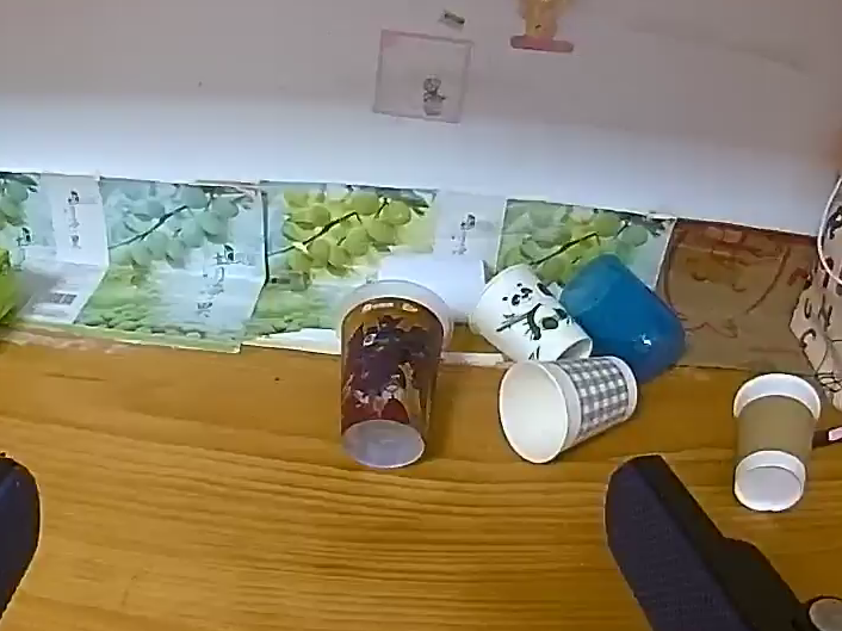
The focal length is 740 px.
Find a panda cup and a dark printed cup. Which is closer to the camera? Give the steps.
Panda cup: at (528, 314), depth ≈ 54.8 cm
Dark printed cup: at (391, 377), depth ≈ 48.0 cm
Depths: 48.0 < 54.8
Closer: dark printed cup
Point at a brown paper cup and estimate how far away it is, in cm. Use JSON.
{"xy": [775, 439], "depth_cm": 42.5}
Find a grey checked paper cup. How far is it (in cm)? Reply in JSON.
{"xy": [567, 403], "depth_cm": 45.5}
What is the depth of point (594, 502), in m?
0.46
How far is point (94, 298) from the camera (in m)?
0.65
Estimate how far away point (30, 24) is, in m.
0.58
